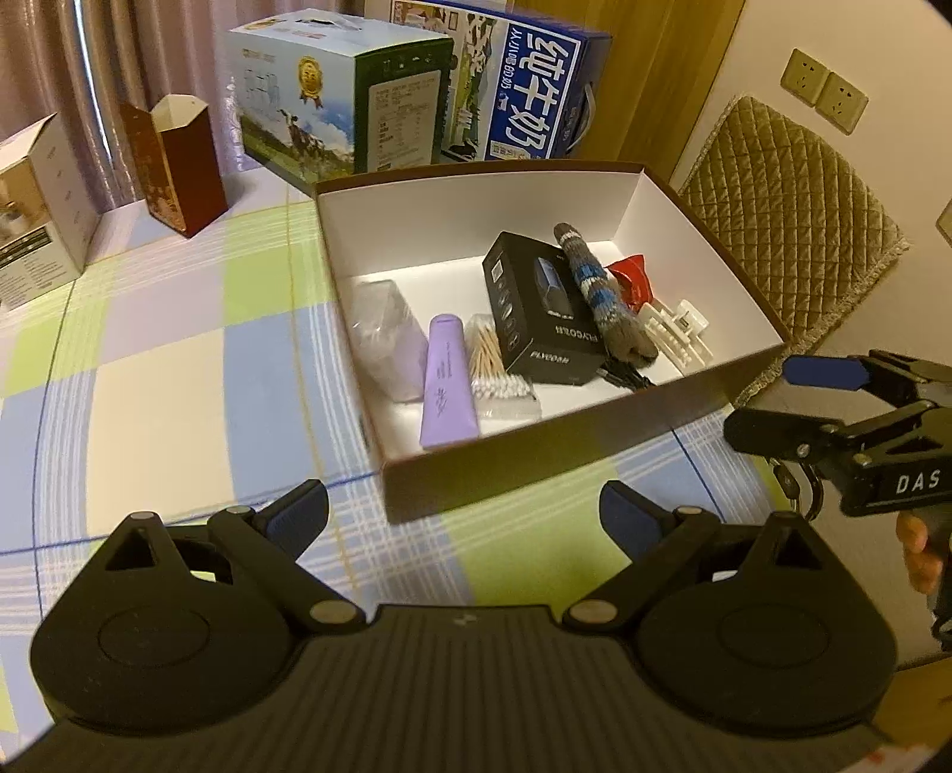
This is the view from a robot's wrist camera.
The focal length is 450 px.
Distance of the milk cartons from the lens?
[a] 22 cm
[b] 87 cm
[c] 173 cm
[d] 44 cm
[d]
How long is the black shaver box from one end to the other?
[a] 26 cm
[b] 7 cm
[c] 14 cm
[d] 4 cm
[c]
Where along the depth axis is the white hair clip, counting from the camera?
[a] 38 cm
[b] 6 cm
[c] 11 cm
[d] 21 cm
[a]
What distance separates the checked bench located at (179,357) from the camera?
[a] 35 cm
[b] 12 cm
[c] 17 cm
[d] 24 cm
[a]
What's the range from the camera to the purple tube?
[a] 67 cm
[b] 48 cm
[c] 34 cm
[c]
